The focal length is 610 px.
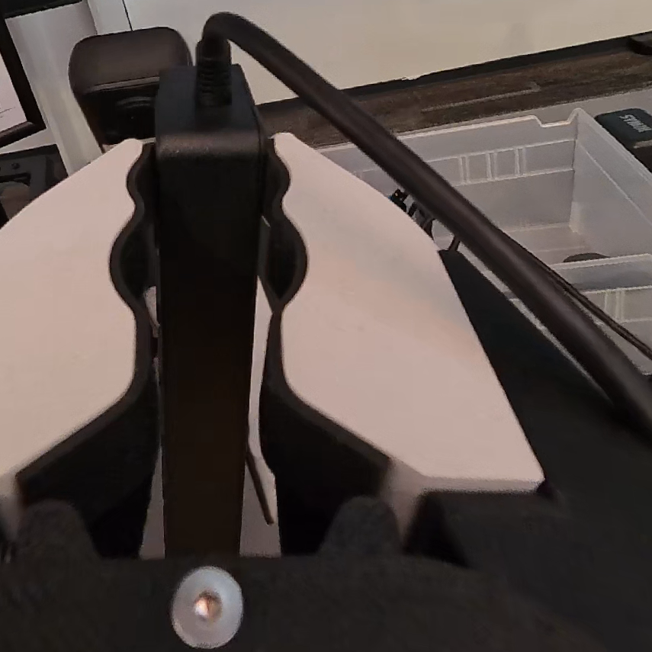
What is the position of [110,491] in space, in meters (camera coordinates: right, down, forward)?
(-0.027, 0.019, 0.078)

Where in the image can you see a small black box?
(639, 137)

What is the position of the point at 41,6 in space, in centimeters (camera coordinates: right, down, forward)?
(-69.0, -76.5, 125.5)

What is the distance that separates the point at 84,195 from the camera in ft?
0.323

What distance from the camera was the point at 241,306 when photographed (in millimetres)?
135

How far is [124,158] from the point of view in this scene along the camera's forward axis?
0.108 m

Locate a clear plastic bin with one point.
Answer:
(595, 207)

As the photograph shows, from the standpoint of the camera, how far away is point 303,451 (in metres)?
0.077

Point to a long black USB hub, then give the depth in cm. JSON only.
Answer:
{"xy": [206, 239], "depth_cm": 12.3}

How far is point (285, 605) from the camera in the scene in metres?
0.057

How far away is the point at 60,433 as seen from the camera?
68mm

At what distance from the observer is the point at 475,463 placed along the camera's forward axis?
0.075 metres

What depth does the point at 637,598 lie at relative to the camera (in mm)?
67

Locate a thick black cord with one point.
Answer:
(476, 232)
